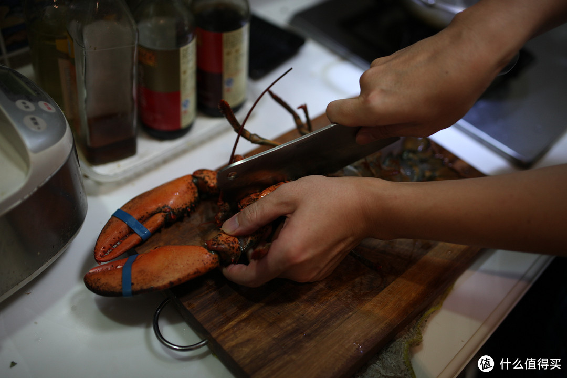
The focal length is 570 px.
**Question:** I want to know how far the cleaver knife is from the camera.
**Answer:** The camera depth at the cleaver knife is 56.1 cm.

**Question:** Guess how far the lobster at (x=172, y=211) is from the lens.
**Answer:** From where the picture was taken, the lobster at (x=172, y=211) is about 56.2 cm away.

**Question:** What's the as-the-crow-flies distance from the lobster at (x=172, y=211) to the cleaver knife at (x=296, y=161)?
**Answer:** The vector from the lobster at (x=172, y=211) to the cleaver knife at (x=296, y=161) has a length of 13.3 cm.

